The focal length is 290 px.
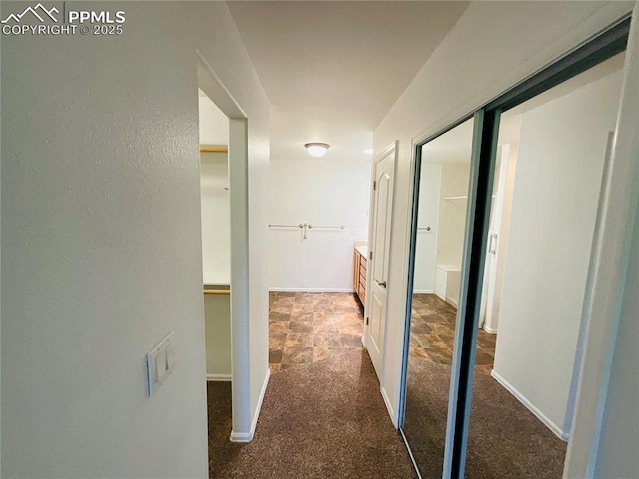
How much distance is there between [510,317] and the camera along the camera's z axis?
4.11 feet

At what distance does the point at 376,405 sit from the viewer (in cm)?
226

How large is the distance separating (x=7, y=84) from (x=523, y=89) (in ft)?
4.05

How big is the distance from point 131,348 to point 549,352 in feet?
4.40

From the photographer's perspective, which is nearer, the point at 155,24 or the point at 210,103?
the point at 155,24

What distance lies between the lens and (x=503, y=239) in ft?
4.03

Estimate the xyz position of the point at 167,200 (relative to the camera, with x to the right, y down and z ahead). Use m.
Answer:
(-0.43, -0.11, 0.80)

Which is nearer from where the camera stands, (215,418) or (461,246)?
(461,246)

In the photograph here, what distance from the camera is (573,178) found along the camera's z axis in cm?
92

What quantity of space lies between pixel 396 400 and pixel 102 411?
1.89m

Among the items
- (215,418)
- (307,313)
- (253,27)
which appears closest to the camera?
(253,27)

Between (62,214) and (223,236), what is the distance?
6.89ft

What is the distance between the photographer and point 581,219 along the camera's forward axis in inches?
35.0

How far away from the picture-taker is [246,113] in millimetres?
1594

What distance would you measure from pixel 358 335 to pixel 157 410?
2.93 metres

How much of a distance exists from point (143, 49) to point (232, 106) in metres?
0.78

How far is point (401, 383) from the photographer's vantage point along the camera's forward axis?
1.96 m

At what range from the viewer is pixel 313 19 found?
125cm

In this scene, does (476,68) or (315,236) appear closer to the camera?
(476,68)

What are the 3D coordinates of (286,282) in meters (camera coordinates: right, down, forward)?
(-0.60, 0.77, 5.14)

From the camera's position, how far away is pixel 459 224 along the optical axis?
1445 mm

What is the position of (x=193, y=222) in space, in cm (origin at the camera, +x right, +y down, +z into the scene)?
(-43, -6, 98)

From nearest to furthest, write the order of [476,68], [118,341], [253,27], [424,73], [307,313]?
[118,341]
[476,68]
[253,27]
[424,73]
[307,313]
